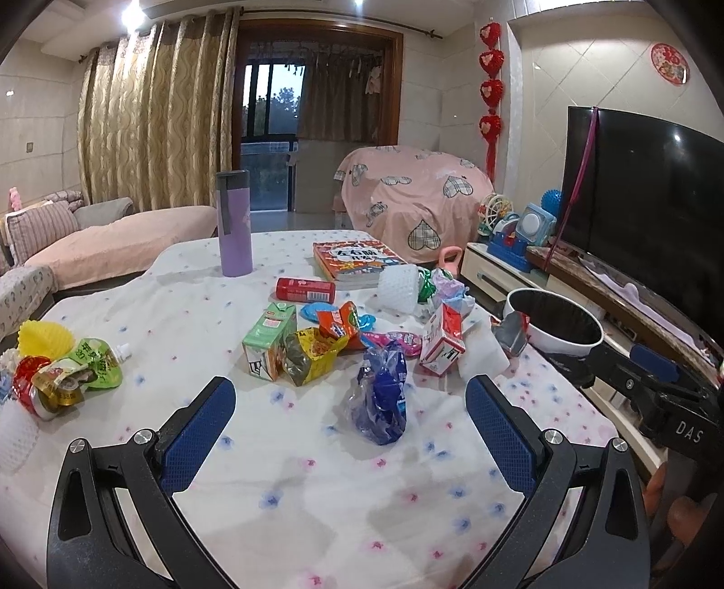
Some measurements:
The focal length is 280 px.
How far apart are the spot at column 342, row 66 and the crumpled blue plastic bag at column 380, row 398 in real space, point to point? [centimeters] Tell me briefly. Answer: Roughly 355.7 cm in a straight line.
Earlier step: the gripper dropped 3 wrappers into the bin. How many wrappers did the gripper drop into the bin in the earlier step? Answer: 3 wrappers
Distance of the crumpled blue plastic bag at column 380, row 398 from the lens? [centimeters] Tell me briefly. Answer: Maybe 20.9 cm.
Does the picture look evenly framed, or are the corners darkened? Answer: The corners are darkened, as with a very wide-angle lens.
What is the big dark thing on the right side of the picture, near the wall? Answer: It is a large flat-screen television that appears to be off.
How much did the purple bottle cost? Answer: The photo can't tell us that.
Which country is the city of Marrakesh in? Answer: Morocco
